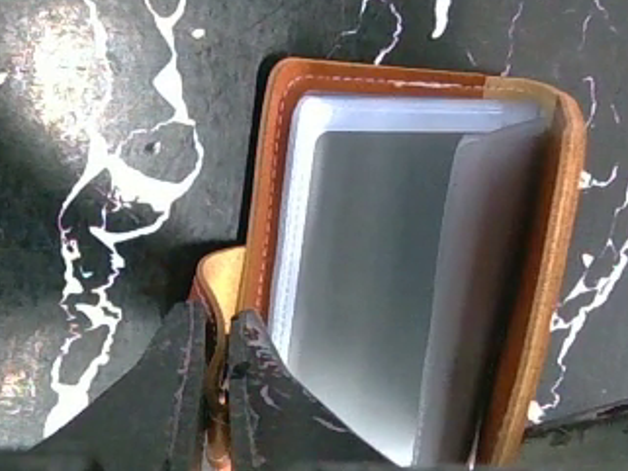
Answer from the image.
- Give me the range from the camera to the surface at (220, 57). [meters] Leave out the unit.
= 0.155
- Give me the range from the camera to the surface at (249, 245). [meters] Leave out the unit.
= 0.170
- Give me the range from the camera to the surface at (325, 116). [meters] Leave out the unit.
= 0.168
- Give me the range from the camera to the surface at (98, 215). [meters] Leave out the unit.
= 0.153
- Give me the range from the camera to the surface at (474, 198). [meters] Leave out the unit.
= 0.196
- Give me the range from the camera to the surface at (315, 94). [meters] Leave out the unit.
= 0.165
